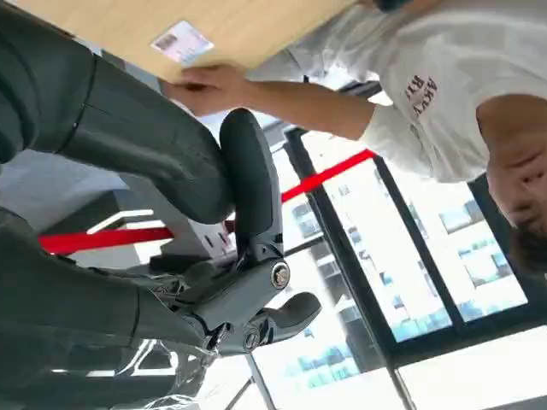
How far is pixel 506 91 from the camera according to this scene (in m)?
0.647

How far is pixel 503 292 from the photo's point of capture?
9.554 feet

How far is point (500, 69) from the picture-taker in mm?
639

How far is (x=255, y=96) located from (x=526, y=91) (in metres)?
0.452

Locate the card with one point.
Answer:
[182, 41]

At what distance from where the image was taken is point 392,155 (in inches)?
32.14

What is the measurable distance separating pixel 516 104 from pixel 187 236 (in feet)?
2.994

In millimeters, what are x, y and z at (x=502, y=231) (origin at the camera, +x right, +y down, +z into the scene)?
(1772, 203, 2929)

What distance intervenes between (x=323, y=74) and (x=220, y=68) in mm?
496

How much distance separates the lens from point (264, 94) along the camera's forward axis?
628 millimetres

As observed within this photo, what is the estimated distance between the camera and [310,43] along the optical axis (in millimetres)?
882

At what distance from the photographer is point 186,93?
56.7 centimetres

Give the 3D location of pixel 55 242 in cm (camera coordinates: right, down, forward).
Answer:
(-53.3, 9.1, 87.8)

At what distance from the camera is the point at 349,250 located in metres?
3.374

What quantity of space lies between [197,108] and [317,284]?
10.153 ft
